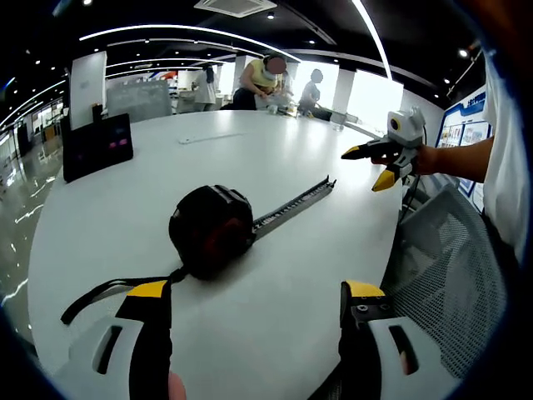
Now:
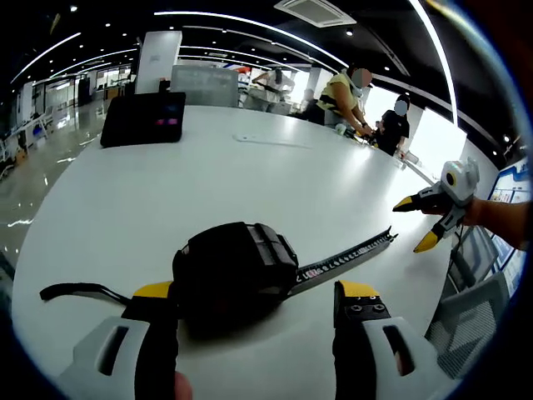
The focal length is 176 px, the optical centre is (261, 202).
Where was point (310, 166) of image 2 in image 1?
[249, 148]
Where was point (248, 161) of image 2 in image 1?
[195, 157]
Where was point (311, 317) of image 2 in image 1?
[279, 251]
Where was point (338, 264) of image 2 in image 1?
[287, 210]
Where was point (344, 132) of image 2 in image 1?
[276, 111]
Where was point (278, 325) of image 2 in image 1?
[256, 262]
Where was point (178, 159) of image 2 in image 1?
[138, 172]
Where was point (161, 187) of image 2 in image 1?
[133, 196]
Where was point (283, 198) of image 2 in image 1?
[232, 177]
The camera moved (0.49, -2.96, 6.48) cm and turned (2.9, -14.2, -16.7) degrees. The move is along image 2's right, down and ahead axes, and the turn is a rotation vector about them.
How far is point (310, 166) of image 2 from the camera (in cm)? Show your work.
In image 1: (249, 148)
Lens distortion: small
Without the rotation = (249, 148) rotated by (-2.9, 14.2, 16.7) degrees = (307, 162)
Shift in y = 162 - 166 = -4 px, too small to triangulate
Estimated depth: about 46.0 cm
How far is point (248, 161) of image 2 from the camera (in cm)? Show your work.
In image 1: (195, 157)
Lens distortion: small
Without the rotation = (195, 157) rotated by (-2.9, 14.2, 16.7) degrees = (255, 158)
Shift in x = 255 - 248 = 7 px, too small to triangulate
Estimated depth: about 39.2 cm
